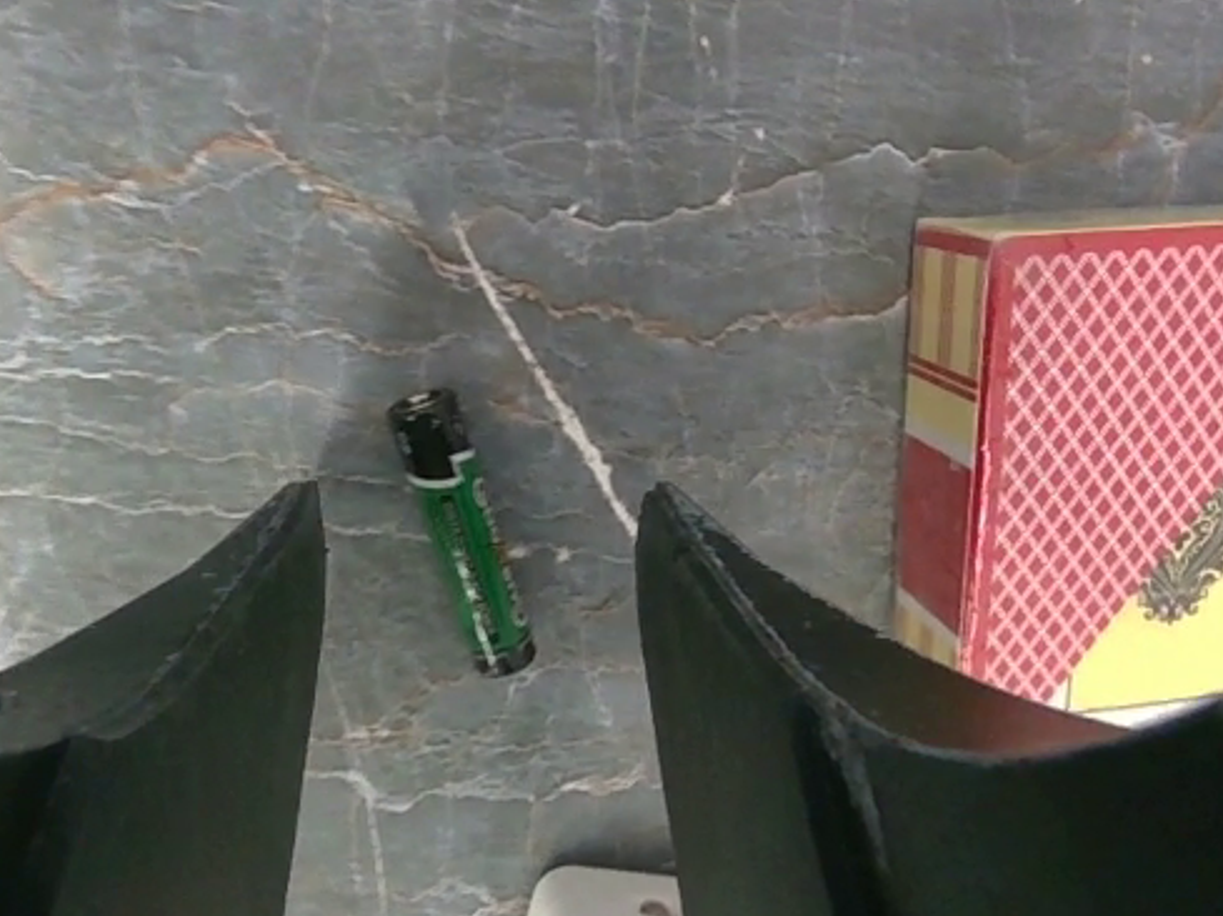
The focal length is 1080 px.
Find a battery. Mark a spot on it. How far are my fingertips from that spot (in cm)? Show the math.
Where the fingertips would meet: pixel (480, 503), depth ≈ 15.0 cm
Battery: pixel (428, 421), depth ≈ 15.4 cm
Ahead = object depth - fingertip depth = 15.4 - 15.0 = 0.4 cm
Right of the fingertips ≈ -0.7 cm
Down from the fingertips ≈ -1.1 cm
Distance = sqrt(ahead^2 + right^2 + down^2) = sqrt(0.4^2 + (-0.7)^2 + (-1.1)^2) = 1.4 cm
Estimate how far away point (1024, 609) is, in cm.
15.5
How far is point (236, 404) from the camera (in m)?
0.152
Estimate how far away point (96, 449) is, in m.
0.151
